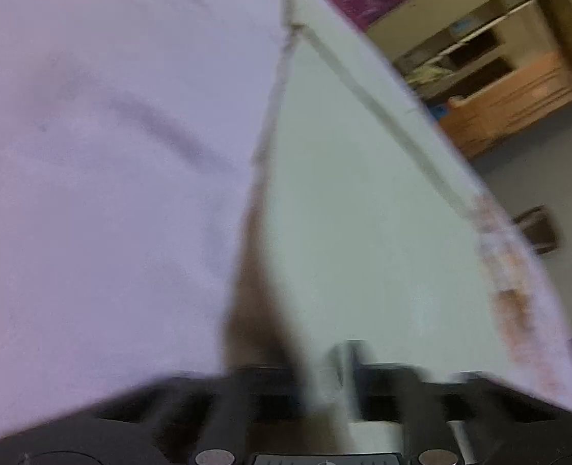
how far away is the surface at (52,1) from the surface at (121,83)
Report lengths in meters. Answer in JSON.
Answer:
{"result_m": 0.05}
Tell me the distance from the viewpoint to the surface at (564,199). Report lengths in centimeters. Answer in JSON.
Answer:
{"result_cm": 238}
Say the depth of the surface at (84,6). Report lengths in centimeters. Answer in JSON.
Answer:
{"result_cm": 11}
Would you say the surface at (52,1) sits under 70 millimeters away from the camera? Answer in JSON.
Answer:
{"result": false}
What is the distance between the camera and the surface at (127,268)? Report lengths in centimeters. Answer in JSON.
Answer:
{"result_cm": 9}
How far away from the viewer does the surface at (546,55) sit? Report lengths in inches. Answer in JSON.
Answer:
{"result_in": 119}
